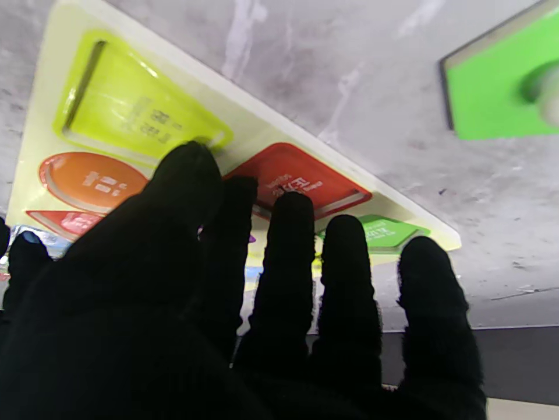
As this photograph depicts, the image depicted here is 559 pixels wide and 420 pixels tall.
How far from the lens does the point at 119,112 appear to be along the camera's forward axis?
0.094m

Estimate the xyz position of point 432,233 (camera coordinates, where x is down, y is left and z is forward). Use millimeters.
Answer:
(11, -72, 160)

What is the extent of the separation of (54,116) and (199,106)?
50 mm

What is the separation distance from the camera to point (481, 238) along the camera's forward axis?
169 millimetres

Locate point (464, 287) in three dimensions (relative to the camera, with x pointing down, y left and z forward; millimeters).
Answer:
(54, -128, 237)

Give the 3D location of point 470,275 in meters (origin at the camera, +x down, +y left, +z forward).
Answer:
(0.041, -0.120, 0.216)

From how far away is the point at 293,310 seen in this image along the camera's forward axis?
0.387 feet

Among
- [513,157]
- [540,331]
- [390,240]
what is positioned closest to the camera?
[513,157]

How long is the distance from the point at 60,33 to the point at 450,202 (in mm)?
146

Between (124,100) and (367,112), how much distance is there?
0.072m

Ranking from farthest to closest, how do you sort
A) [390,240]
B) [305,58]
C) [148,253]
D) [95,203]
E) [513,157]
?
[390,240] > [95,203] > [513,157] > [305,58] > [148,253]

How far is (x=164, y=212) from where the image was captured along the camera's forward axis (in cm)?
6.6

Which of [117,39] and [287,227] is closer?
[117,39]

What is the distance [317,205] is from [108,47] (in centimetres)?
9.5

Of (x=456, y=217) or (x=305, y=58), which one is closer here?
(x=305, y=58)

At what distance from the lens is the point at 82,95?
8.8 cm

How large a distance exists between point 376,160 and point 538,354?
1.162 ft

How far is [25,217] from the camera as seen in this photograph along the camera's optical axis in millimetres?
164

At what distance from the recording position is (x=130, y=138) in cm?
10.3

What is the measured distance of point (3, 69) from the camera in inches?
3.25

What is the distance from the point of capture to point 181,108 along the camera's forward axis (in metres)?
0.092

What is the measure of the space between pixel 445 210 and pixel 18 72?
163 mm

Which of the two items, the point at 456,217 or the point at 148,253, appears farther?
the point at 456,217
